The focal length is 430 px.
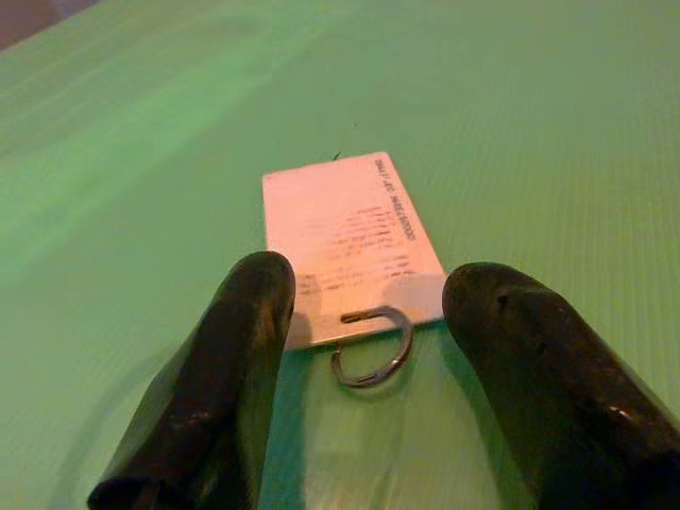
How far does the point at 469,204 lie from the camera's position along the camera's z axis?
15.5cm

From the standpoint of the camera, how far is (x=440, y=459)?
0.099 metres

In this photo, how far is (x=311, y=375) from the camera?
11.5 cm

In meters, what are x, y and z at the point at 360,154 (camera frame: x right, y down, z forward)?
(0.009, -0.041, 0.184)

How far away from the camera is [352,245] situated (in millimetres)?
136

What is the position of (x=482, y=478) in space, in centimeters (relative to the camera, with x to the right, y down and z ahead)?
(3.2, 5.0, 9.4)

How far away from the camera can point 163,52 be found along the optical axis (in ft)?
1.016

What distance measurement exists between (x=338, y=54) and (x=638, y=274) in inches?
8.04

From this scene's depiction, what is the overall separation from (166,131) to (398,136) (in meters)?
0.124

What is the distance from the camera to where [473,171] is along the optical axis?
0.549ft

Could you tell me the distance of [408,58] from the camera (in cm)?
24.3

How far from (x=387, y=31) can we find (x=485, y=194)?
169 millimetres

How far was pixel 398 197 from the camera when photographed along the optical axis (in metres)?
0.150

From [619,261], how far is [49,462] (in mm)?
172

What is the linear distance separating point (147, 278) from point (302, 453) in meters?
0.087

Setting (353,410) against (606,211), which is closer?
(353,410)

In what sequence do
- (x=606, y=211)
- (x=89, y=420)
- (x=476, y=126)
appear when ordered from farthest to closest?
1. (x=476, y=126)
2. (x=606, y=211)
3. (x=89, y=420)

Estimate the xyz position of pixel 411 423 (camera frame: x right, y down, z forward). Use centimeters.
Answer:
(1.8, 4.2, 10.4)

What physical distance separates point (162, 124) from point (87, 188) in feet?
0.179

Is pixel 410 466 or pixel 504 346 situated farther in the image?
pixel 410 466

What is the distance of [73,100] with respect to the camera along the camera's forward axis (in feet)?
0.908

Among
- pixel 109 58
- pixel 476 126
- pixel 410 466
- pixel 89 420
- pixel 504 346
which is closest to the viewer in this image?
pixel 504 346

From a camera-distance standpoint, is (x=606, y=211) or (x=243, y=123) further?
(x=243, y=123)
